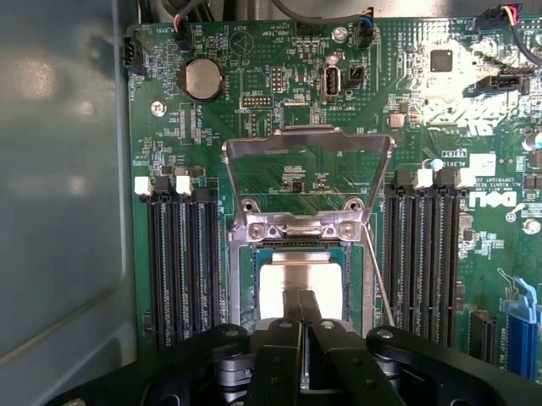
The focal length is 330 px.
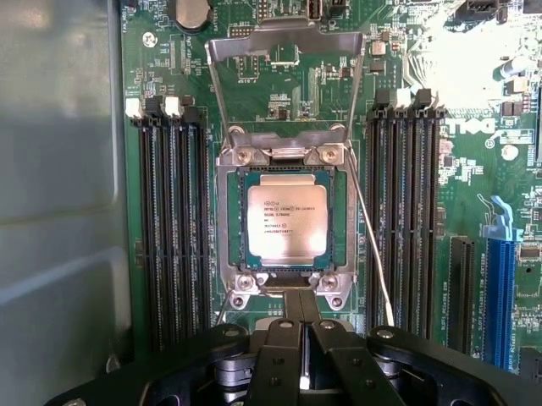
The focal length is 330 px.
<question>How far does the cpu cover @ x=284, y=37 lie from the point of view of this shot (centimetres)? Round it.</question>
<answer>12</answer>
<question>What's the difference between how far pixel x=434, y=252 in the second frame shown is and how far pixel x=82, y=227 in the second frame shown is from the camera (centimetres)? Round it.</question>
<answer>3</answer>
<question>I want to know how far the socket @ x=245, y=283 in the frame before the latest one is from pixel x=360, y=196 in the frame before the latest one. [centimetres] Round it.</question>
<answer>8</answer>
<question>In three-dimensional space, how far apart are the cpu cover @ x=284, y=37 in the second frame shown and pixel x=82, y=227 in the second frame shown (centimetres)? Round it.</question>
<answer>12</answer>
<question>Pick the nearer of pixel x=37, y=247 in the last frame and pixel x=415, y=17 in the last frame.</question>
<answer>pixel x=37, y=247 in the last frame</answer>
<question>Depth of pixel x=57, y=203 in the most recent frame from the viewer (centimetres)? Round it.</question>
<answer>14</answer>
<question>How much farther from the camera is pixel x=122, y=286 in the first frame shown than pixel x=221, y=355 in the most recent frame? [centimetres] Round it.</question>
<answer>8</answer>
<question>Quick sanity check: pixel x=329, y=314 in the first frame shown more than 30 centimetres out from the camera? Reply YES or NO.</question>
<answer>NO.</answer>
